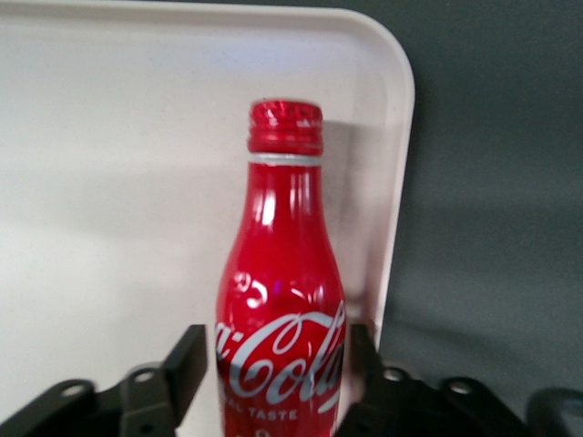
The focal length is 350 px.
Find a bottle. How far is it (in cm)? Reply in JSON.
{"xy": [283, 301], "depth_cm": 12.3}
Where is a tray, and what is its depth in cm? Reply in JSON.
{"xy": [138, 137], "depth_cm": 17.6}
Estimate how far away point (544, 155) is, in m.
0.15
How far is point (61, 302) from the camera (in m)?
0.19
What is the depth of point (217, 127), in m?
0.17
